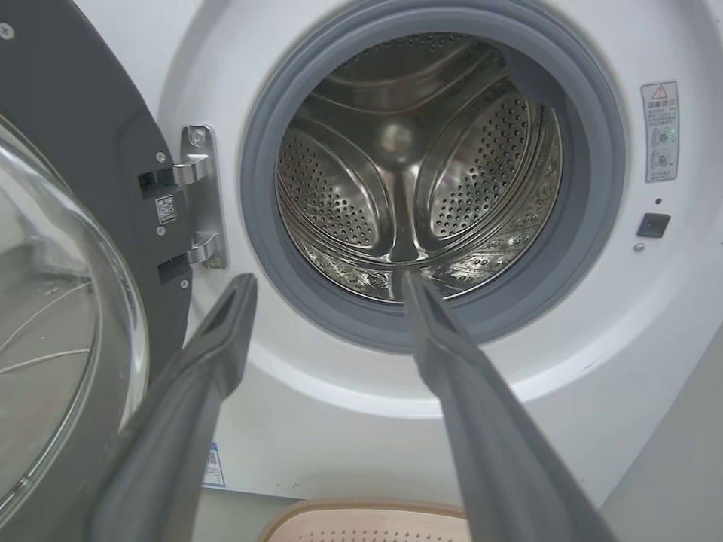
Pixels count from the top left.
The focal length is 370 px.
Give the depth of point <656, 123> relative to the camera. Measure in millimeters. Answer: approx. 310 mm
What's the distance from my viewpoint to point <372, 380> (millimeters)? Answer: approx. 459 mm
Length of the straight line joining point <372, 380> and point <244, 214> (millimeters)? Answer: approx. 249 mm
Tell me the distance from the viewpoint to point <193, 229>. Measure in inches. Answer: approx. 14.2 in
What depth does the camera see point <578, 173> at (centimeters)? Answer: approx. 34.9 cm
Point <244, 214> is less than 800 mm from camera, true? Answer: yep
